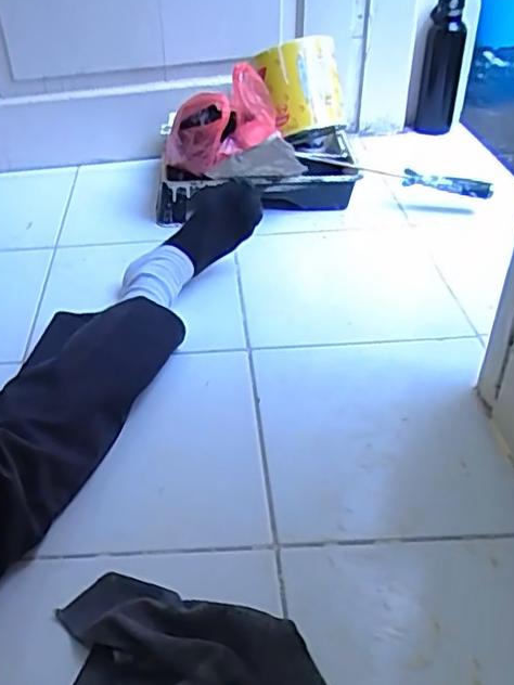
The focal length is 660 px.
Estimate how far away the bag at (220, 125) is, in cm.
107.1
